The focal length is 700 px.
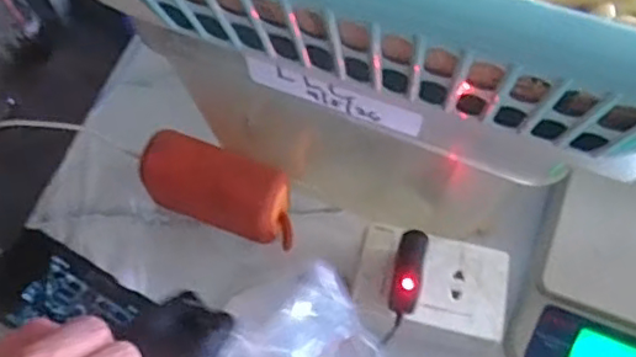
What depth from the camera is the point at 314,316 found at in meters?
0.458

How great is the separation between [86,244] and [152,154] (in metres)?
0.119

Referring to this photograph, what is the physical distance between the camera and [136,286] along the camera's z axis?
23.78 inches

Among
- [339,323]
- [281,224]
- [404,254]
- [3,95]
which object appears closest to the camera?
[339,323]

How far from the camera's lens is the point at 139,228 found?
2.048 feet

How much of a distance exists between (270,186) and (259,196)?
12mm

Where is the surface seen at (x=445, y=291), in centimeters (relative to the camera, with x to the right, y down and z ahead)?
(10.1, 9.0, 55.2)

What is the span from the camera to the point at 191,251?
0.615 m

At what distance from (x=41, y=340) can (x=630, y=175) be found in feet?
0.980

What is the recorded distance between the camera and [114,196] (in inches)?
24.99

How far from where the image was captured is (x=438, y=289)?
0.552 m

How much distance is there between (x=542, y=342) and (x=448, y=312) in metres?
0.089

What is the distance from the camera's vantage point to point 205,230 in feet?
2.037

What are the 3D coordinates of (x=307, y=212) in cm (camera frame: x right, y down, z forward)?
(-0.9, 3.1, 63.6)

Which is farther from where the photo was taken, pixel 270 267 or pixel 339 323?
pixel 270 267

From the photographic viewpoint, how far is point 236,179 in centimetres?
53.8

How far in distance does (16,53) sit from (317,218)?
40.39 inches

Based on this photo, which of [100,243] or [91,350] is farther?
[100,243]

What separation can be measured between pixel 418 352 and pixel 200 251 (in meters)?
0.206

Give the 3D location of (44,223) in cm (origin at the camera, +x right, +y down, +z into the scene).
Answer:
(-24.1, 4.0, 62.3)

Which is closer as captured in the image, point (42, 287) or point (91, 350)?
point (91, 350)

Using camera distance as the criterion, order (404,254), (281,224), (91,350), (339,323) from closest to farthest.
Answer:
(91,350) → (339,323) → (404,254) → (281,224)

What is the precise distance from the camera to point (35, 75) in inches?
54.20
